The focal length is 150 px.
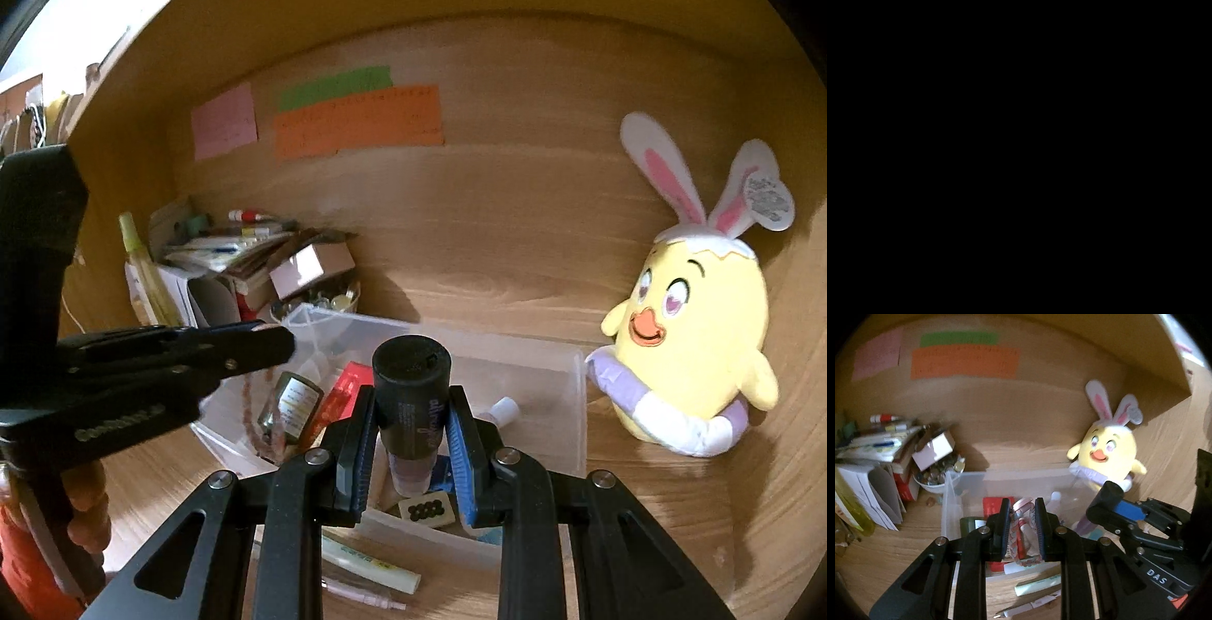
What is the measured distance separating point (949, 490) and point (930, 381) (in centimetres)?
20.3

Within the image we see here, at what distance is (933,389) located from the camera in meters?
0.203

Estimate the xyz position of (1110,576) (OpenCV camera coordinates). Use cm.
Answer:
(3.8, 4.8, 4.1)

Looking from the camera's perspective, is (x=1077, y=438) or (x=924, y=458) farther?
(x=1077, y=438)

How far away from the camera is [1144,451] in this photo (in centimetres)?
28.1

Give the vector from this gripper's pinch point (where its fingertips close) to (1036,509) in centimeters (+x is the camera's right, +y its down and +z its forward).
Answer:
(1.0, -0.3, -2.8)

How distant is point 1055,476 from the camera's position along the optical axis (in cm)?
27.7

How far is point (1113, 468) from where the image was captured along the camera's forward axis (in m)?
0.275

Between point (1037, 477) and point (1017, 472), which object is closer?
point (1017, 472)

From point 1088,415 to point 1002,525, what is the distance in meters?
0.367

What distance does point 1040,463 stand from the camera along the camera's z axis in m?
0.399

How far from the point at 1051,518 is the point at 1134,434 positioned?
37.9cm

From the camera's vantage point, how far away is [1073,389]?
11.42 inches

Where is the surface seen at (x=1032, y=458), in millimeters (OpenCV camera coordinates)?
(25, -19, 383)

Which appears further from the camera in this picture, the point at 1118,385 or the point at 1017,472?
the point at 1118,385

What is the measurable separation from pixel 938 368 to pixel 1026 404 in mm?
196

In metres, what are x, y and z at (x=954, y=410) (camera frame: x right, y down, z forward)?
(-0.134, -0.108, 0.245)

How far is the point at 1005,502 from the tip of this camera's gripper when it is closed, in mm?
25

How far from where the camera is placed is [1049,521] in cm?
8.7

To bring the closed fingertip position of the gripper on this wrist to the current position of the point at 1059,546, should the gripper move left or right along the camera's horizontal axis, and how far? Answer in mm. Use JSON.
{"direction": "right", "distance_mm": 20}

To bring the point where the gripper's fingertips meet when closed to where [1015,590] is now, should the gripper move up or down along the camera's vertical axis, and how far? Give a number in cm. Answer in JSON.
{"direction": "down", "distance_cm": 13.4}

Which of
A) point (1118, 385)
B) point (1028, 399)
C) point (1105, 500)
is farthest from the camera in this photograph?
point (1118, 385)

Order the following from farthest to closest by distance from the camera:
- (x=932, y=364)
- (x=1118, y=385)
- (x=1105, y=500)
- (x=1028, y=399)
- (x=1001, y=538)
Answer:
(x=1118, y=385), (x=1028, y=399), (x=932, y=364), (x=1105, y=500), (x=1001, y=538)

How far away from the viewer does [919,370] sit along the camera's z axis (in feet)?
0.546

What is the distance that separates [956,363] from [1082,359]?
26.4 cm

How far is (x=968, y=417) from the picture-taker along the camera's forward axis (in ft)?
0.864

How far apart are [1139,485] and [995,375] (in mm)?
438
